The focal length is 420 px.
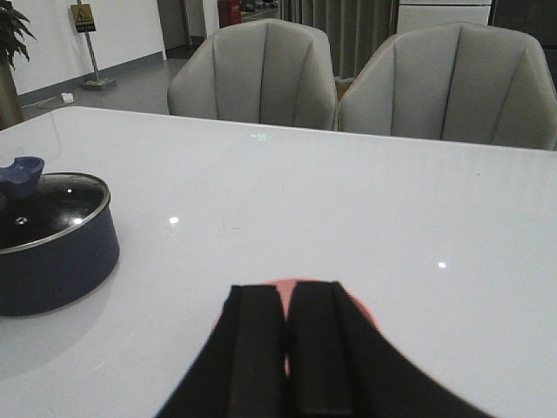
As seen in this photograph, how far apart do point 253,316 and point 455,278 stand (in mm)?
424

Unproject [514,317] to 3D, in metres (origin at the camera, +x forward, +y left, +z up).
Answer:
(0.417, -0.226, -0.114)

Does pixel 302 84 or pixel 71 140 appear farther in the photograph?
pixel 302 84

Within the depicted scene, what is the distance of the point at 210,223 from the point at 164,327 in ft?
0.628

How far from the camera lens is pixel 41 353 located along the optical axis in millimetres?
404

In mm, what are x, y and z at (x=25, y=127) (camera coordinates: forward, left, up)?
(981, 584, 165)

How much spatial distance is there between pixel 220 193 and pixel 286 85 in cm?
58.8

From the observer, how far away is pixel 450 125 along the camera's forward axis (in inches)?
41.47

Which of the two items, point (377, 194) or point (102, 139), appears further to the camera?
point (102, 139)

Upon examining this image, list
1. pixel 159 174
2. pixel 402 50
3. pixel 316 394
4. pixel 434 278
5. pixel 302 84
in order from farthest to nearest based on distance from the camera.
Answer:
pixel 302 84 > pixel 402 50 > pixel 159 174 > pixel 434 278 > pixel 316 394

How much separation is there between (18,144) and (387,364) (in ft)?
3.299

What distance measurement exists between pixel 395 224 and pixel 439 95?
0.608 metres

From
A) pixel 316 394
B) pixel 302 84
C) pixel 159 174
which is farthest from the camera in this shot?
pixel 302 84

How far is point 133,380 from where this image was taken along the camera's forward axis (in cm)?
37.4

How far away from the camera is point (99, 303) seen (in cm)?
46.0

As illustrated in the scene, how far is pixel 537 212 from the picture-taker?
57.7cm

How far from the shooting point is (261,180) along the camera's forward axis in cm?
70.0

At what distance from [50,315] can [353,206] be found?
0.398m

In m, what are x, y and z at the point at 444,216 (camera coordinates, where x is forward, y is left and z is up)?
(0.579, -0.219, -0.022)

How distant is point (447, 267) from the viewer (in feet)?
1.594

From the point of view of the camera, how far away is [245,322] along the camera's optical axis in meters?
0.097

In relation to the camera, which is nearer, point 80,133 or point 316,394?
point 316,394

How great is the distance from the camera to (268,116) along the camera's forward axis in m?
1.222
